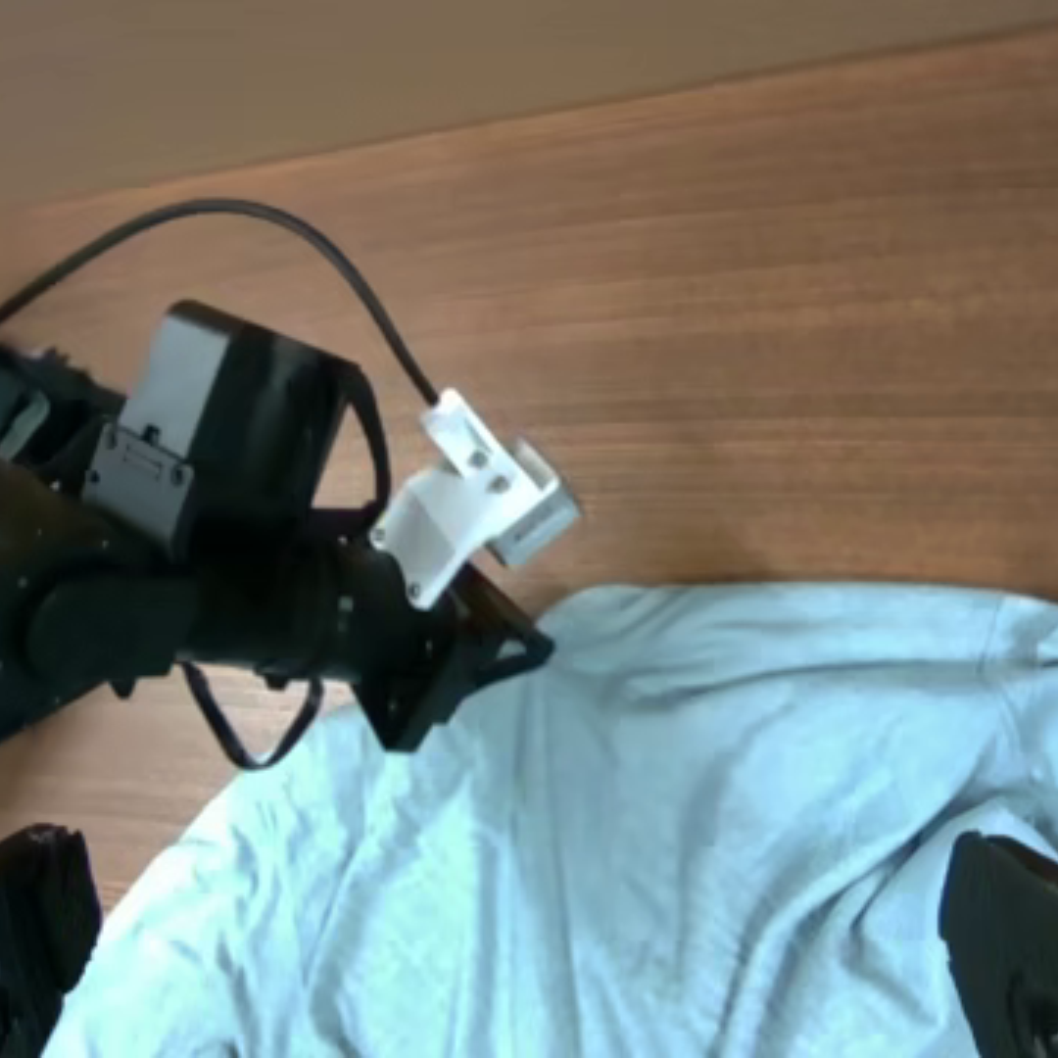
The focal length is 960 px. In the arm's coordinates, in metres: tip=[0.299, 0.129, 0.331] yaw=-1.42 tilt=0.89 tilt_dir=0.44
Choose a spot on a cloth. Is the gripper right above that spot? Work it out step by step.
Cloth: pixel (633, 877)
Spot straight below the gripper: (794, 931)
Offset right in the image: about -0.068 m
Offset up in the image: about 0.021 m
Image right, in the arm's axes = (cos(yaw), sin(yaw)) = (cos(-1.42), sin(-1.42)) = (0.150, -0.989)
Image up, in the arm's axes = (-sin(yaw), cos(yaw)) = (0.989, 0.150)
Move = offset right * image right + offset up * image up = -0.068 * (0.150, -0.989) + 0.021 * (0.989, 0.150) = (0.011, 0.070) m
New position = tip + move = (0.299, 0.129) + (0.011, 0.070) = (0.310, 0.199) m
Distance to move = sqrt(0.011^2 + 0.070^2) = 0.071 m
Lined up (within 0.02 m)? 0.071 >= 0.02, so no
